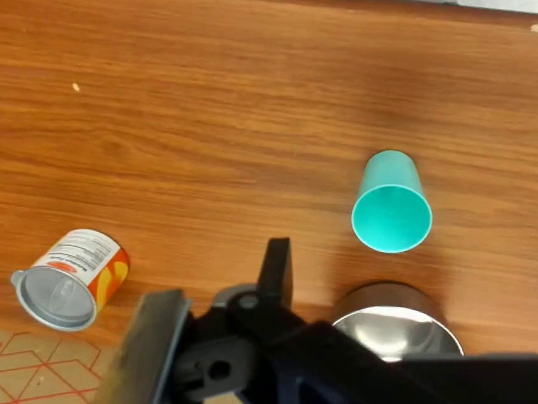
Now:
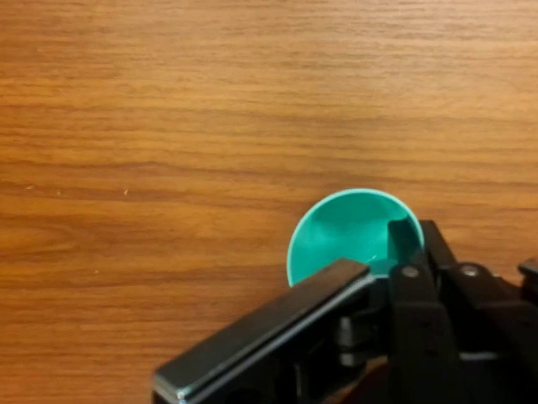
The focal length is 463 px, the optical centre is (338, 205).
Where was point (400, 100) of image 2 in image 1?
[493, 115]
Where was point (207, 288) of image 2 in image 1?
[340, 217]
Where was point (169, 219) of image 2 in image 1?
[321, 173]
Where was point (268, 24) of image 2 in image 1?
[408, 52]
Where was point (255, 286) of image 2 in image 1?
hidden
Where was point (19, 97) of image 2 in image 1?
[229, 83]
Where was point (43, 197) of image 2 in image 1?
[241, 149]
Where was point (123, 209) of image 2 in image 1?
[292, 163]
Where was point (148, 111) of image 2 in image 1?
[315, 102]
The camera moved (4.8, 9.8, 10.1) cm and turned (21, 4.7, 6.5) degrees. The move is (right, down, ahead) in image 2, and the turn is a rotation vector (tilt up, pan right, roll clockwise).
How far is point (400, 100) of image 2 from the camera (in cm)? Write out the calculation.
Match in image 1: (493, 115)
Lens distortion: small
Without the rotation = (493, 115) rotated by (-21, -4.7, -6.5) degrees = (449, 272)
Shift in y = 272 - 100 = 172 px
Pixels from centre = 272 - 205 = 67 px
Depth = (focal length × move down - pixels from centre × move ahead) / shift = (463 × 9.8 - 67 × 10.1) / 172 = (4537.4 - 676.7) / 172 = 3860.7 / 172 = 22.4 cm
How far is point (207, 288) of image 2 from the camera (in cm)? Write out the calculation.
Match in image 1: (340, 217)
Lens distortion: small
Without the rotation = (340, 217) rotated by (-21, -4.7, -6.5) degrees = (312, 399)
Shift in y = 399 - 288 = 111 px
Pixels from centre = 399 - 205 = 194 px
Depth = (focal length × move down - pixels from centre × move ahead) / shift = (463 × 9.8 - 194 × 10.1) / 111 = (4537.4 - 1959.4) / 111 = 2578 / 111 = 23.2 cm
